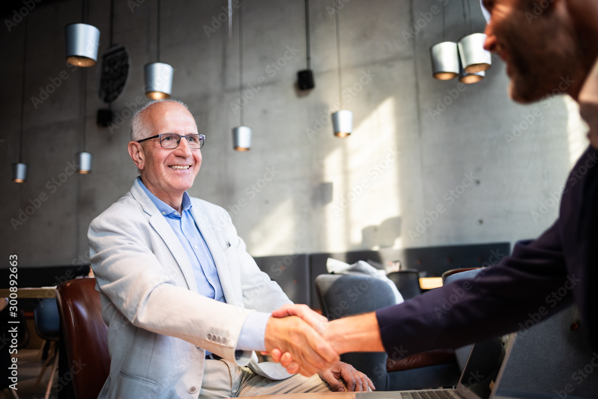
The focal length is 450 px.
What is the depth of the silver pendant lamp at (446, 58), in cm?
373.6
